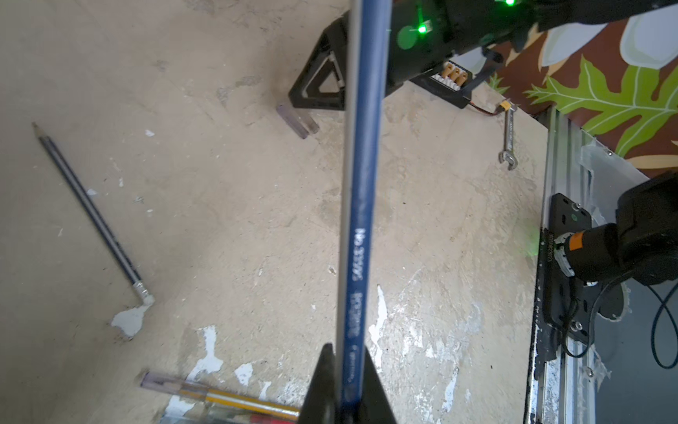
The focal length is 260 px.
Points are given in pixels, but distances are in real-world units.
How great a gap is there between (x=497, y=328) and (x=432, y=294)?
9.0cm

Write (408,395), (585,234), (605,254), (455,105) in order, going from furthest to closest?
(455,105)
(585,234)
(605,254)
(408,395)

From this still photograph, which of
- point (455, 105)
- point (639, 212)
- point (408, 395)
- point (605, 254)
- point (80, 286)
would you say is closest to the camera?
point (80, 286)

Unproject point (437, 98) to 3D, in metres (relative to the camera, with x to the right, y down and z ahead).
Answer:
(0.158, -0.170, 0.421)

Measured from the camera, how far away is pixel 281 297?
25.0 centimetres

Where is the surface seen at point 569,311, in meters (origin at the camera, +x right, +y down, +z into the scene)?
(0.295, 0.119, 0.334)

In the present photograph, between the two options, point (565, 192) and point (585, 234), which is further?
point (565, 192)

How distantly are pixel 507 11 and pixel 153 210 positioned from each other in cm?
32.0

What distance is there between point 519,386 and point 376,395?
31.9cm

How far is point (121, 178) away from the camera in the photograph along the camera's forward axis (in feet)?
0.807

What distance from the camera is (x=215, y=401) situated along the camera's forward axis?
0.673 ft

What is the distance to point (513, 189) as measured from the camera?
15.68 inches

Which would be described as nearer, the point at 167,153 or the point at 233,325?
the point at 233,325

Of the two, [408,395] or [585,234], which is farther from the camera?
[585,234]

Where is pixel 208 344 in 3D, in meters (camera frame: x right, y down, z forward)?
(-0.107, 0.103, 0.221)

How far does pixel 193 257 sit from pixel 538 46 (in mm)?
611

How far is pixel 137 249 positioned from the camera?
230 mm

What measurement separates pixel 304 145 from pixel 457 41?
182 mm

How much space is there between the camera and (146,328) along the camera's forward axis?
8.37 inches

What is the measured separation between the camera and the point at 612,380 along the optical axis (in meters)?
0.323

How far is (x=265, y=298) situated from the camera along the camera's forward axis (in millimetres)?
245

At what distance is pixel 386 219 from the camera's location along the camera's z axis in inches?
12.32

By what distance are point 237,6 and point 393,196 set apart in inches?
12.76
